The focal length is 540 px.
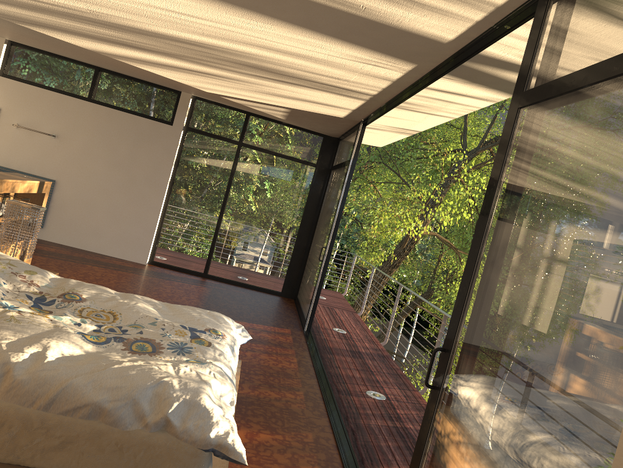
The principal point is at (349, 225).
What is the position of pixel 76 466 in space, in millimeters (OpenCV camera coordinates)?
(-959, 844, 1890)

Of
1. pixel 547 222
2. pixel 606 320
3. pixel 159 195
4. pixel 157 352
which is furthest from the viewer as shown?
pixel 159 195

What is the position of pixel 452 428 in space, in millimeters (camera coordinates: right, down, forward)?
(369, 723, 1926)

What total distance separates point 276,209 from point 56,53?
352cm

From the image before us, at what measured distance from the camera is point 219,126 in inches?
304

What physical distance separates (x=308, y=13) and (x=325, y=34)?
12.6 inches

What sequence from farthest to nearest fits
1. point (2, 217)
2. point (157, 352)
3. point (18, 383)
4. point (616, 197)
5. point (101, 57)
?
point (101, 57)
point (2, 217)
point (157, 352)
point (18, 383)
point (616, 197)

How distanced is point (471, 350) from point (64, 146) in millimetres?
7046

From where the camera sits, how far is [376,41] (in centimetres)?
306

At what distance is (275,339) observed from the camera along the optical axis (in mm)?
5509

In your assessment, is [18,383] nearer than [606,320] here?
No

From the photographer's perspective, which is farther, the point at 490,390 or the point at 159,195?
the point at 159,195

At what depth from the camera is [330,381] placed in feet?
15.1

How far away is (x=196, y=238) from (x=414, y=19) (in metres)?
5.83

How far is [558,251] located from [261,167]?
6625 millimetres

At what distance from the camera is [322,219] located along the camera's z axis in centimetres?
727

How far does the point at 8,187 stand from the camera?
4313 mm

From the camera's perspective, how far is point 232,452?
77.3 inches

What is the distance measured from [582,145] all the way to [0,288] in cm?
269

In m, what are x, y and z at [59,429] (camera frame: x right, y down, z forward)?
(-1.01, 0.71, 1.87)

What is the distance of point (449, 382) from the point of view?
2045 millimetres

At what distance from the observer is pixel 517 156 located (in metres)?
1.99

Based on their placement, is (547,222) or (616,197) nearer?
(616,197)
